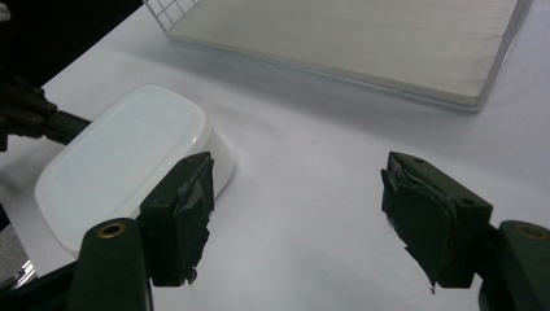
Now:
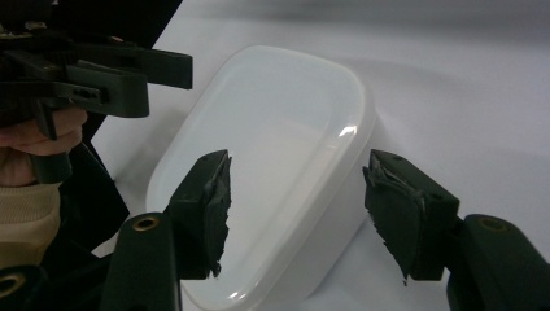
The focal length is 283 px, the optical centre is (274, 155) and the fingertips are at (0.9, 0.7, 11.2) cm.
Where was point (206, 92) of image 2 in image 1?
[107, 111]
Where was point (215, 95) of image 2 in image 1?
[113, 111]
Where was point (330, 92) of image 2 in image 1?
[187, 118]
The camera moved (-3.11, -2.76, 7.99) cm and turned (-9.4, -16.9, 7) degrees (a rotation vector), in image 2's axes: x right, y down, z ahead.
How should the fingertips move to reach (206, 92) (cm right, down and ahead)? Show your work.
In image 1: (107, 111)
Lens distortion: small, but there's too little parallax to triangulate reliably
Depth ≈ 17.9 cm
Right of the camera = (x − centre x) × depth ÷ focal length = (206 − 274) × 17.9 ÷ 283 = -4.3 cm
Down from the camera = (y − centre y) × depth ÷ focal length = (92 − 155) × 17.9 ÷ 283 = -4.0 cm
Offset = (right, down, depth) − fingertips = (-4.3, -4.0, 17.9) − (0.9, 0.7, 11.2) = (-5.2, -4.7, 6.7) cm
Between the fingers? no
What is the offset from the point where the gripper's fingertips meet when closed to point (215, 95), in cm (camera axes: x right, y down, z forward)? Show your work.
In image 1: (113, 111)
Lens distortion: small, but there's too little parallax to triangulate reliably
Depth ≈ 17.2 cm
Right of the camera = (x − centre x) × depth ÷ focal length = (215 − 274) × 17.2 ÷ 283 = -3.6 cm
Down from the camera = (y − centre y) × depth ÷ focal length = (95 − 155) × 17.2 ÷ 283 = -3.6 cm
Offset = (right, down, depth) − fingertips = (-3.6, -3.6, 17.2) − (0.9, 0.7, 11.2) = (-4.5, -4.3, 6.0) cm
Between the fingers? no
